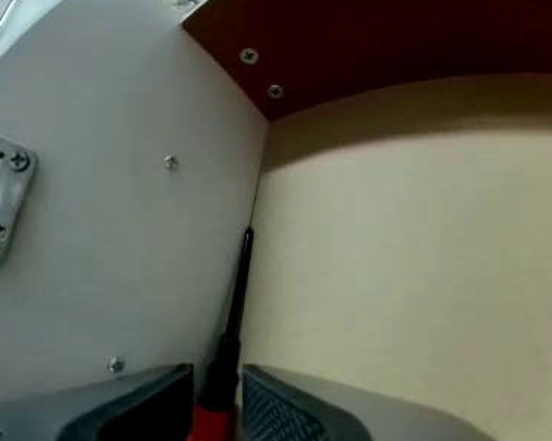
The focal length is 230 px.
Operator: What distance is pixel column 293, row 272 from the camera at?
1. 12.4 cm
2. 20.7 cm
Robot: 1. 12.4 cm
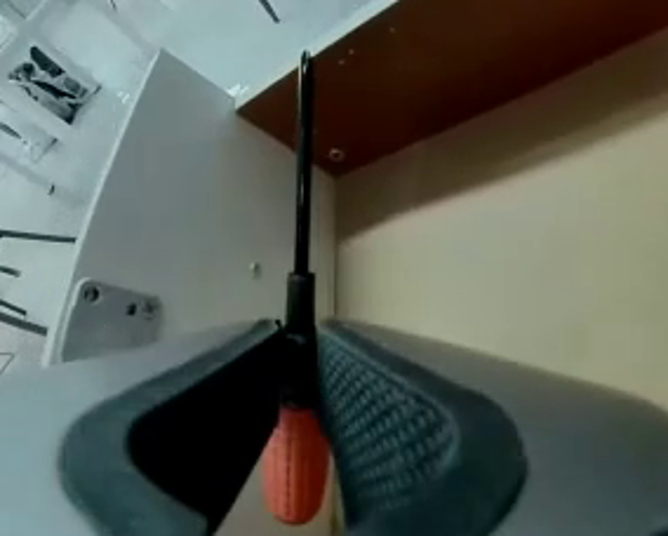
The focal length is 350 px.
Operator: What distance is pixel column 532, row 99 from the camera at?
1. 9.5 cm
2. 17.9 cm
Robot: 2. 17.9 cm
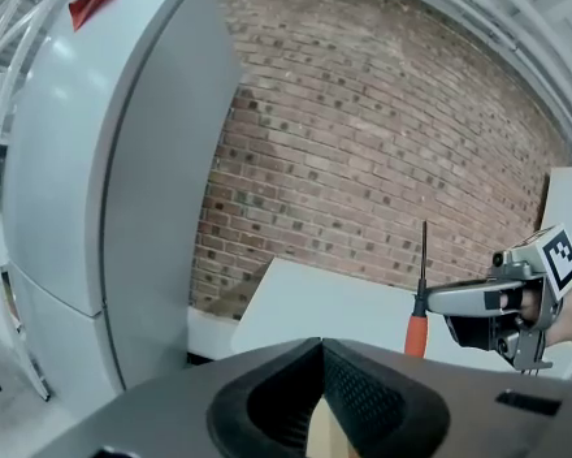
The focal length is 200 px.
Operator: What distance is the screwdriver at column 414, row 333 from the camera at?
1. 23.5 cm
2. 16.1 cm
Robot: 2. 16.1 cm
